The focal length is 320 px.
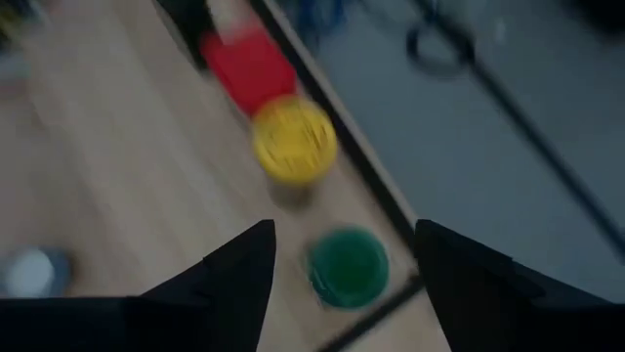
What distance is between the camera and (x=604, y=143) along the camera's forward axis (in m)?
1.173

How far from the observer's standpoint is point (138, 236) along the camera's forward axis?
10.33 inches

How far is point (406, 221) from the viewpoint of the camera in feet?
0.960

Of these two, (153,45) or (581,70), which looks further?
(581,70)

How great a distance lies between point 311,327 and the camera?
0.259m

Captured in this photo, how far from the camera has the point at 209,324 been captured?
0.055 meters

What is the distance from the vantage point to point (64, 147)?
270mm

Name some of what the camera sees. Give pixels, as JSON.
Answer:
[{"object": "green-lidded jar", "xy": [349, 266]}]

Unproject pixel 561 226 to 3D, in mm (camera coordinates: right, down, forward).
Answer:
(858, 173, 1101)

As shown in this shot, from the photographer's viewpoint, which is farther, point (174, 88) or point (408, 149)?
point (408, 149)

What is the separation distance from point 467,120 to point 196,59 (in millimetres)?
1088

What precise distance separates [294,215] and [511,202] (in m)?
1.081

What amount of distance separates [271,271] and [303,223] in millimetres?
179

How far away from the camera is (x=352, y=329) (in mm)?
262

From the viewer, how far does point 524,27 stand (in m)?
1.256

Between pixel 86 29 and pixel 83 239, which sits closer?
pixel 83 239

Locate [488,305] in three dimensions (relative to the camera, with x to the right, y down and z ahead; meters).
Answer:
(0.036, 0.027, 0.066)

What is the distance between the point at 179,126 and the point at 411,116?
98.7cm
